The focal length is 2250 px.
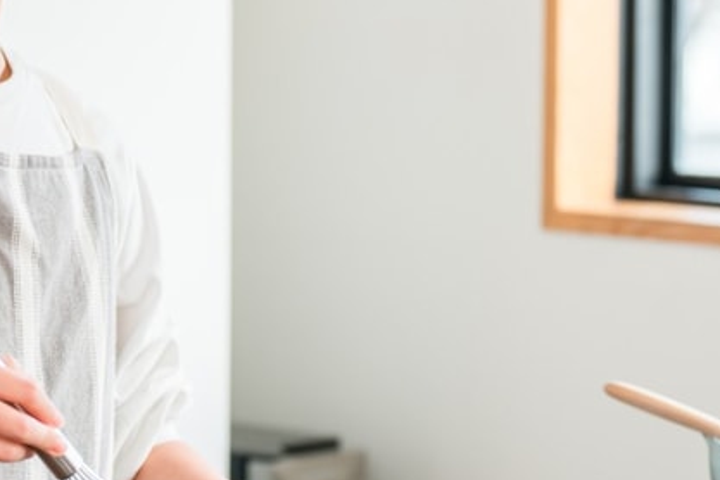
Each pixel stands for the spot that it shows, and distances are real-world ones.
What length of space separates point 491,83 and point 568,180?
19 centimetres

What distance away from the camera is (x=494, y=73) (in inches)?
130

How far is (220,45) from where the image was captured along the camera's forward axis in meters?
2.84

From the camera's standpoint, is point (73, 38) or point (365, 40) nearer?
point (73, 38)

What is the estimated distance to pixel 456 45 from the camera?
3.33 m

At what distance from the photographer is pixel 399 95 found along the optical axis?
11.2ft

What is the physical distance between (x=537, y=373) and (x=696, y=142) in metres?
0.42

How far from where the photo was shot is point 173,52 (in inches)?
109

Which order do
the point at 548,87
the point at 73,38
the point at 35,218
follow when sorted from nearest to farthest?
the point at 35,218 < the point at 73,38 < the point at 548,87

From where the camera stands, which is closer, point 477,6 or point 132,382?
point 132,382

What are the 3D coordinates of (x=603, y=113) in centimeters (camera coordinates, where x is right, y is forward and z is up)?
(35, 329, 19)

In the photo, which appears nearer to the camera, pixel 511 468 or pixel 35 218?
pixel 35 218

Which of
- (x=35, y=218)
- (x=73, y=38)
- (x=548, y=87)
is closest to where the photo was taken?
(x=35, y=218)

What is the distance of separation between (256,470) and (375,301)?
39 cm

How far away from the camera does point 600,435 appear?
126 inches

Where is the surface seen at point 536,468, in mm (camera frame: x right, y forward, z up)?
(254, 3269, -330)

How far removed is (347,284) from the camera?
3.51m

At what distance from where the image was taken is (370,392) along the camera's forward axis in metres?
3.49

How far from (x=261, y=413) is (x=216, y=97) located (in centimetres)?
92

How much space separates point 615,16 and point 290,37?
0.54 meters

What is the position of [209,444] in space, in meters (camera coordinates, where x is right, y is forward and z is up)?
(-0.19, 2.86, -0.26)

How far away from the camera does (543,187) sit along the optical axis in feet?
10.6

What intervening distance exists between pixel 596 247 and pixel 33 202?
172cm
